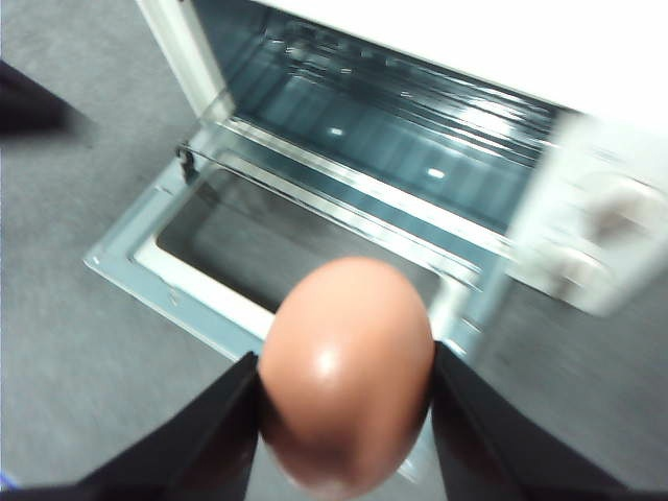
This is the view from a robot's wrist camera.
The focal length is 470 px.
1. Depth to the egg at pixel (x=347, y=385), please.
approximately 96 millimetres
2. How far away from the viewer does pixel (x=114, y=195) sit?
approximately 453 millimetres
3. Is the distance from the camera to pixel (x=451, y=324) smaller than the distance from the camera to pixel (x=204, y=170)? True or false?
true
